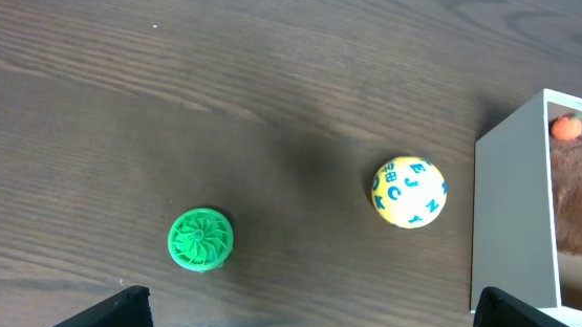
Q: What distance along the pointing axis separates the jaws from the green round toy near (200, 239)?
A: 15.8 centimetres.
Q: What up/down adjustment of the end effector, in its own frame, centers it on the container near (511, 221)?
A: Down: 8.4 centimetres.
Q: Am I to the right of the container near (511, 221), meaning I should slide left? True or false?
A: False.
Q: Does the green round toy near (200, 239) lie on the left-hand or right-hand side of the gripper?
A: Left.
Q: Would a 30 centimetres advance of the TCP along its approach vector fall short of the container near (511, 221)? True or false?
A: False.
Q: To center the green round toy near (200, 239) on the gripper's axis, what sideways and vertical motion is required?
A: Left: 8.8 centimetres / down: 9.0 centimetres.
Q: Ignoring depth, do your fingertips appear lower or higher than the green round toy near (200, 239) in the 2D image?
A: Lower.
